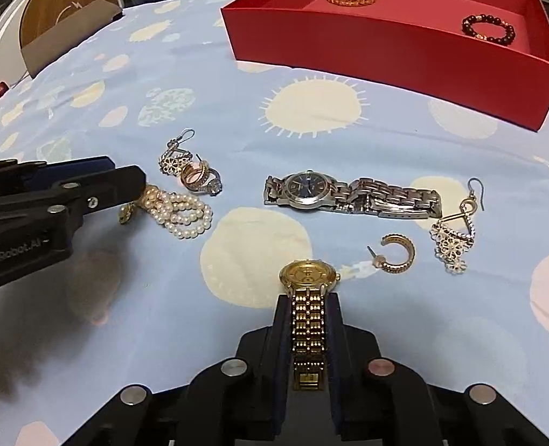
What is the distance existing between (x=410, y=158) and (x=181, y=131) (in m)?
0.149

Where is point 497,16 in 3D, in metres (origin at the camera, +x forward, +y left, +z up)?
(0.245, -0.235, 0.226)

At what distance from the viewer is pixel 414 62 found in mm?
173

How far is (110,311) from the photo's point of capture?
15.0 cm

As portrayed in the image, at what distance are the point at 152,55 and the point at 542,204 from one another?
1.207 ft

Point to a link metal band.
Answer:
(309,299)

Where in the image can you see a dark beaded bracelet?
(488, 29)

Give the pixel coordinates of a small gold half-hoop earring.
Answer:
[395, 256]

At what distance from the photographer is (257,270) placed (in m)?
0.146

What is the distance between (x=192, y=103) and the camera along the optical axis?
23.3 centimetres

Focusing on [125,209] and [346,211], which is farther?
[125,209]

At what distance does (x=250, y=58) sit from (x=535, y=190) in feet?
0.736

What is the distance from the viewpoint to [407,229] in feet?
0.464

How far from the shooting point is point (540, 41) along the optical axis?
0.168m

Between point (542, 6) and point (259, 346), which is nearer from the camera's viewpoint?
point (259, 346)

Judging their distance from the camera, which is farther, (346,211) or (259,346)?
(346,211)

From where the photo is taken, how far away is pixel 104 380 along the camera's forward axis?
12.9 cm

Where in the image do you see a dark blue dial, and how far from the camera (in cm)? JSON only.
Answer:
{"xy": [306, 188], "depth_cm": 16.0}

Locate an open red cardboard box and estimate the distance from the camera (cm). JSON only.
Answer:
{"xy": [392, 56], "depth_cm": 17.8}

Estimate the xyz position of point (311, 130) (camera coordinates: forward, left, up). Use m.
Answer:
(0.188, -0.021, 0.054)

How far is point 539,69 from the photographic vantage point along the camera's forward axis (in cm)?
12.3

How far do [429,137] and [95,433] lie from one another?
0.641ft
